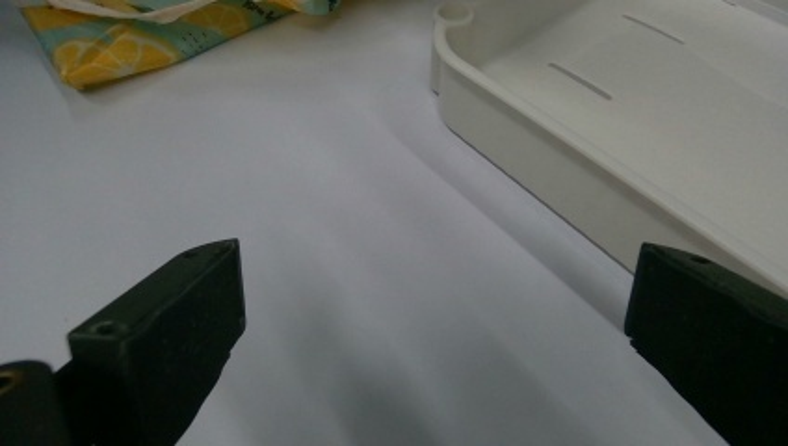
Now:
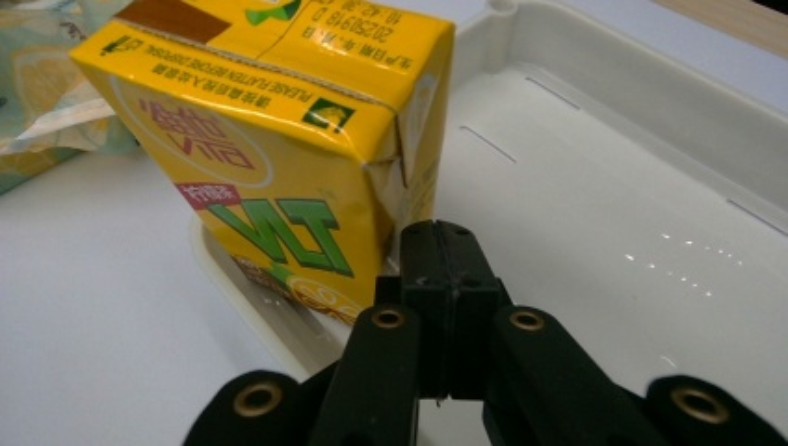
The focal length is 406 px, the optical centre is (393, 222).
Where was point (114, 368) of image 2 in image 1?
[340, 183]
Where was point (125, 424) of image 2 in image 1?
[362, 224]
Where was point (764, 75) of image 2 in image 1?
out of view
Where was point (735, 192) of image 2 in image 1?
out of view
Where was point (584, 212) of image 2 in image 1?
[762, 83]
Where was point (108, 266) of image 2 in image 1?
[315, 108]
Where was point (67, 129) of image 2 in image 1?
out of view
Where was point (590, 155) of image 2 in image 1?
[757, 40]
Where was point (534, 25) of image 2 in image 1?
out of view
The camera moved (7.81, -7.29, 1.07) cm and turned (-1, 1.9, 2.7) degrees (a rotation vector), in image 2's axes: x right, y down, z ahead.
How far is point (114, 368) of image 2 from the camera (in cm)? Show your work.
Same point in image 1: (340, 183)
Lens distortion: small
Without the rotation = (340, 183) rotated by (1, -1.9, -2.7) degrees = (324, 179)
Shift in x = 324 - 114 = 210 px
Pixels from centre = 324 - 393 = -69 px
Depth = (focal length * move right - pixels from centre * move ahead) / shift = (406 * 7.81 - (-69) * 1.07) / 210 = (3170.86 - (-73.83)) / 210 = 3244.69 / 210 = 15.5 cm
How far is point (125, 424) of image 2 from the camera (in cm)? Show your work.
Same point in image 1: (362, 224)
Lens distortion: small
Without the rotation = (362, 224) rotated by (1, -1.9, -2.7) degrees = (348, 219)
Shift in x = 348 - 125 = 223 px
Pixels from centre = 348 - 393 = -45 px
Depth = (focal length * move right - pixels from centre * move ahead) / shift = (406 * 7.81 - (-45) * 1.07) / 223 = (3170.86 - (-48.15)) / 223 = 3219.01 / 223 = 14.4 cm
